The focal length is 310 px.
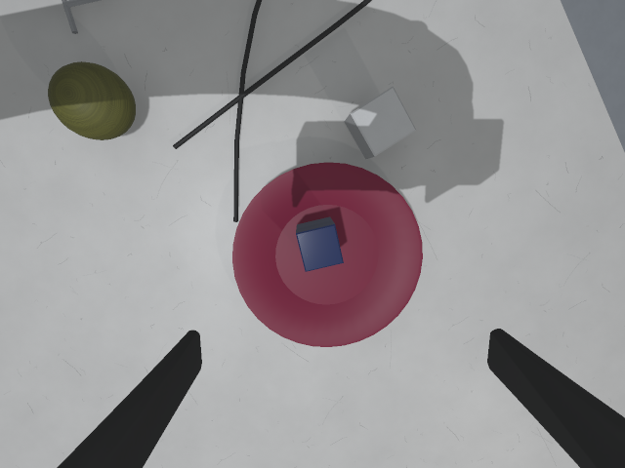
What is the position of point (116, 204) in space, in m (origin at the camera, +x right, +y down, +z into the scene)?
(-0.181, -0.028, 0.289)

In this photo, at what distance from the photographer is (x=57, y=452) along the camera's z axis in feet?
1.095

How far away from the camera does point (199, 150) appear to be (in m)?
0.283

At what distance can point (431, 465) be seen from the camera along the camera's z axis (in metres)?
0.351

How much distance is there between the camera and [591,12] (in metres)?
1.113

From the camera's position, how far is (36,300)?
0.994 ft

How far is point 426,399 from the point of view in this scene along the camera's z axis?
1.102 feet

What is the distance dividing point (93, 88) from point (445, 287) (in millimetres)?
343

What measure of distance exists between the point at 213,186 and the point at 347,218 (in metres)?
0.128

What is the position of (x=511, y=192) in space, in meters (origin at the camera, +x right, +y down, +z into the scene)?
(0.190, -0.040, 0.298)

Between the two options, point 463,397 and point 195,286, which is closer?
point 195,286

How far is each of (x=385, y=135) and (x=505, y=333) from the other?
18.5 cm

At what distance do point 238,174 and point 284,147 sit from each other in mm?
48

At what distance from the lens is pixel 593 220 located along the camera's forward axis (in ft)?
1.004

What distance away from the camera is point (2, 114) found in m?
0.272

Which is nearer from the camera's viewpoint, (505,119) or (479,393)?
(505,119)

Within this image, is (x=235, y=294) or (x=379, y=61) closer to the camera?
(x=379, y=61)
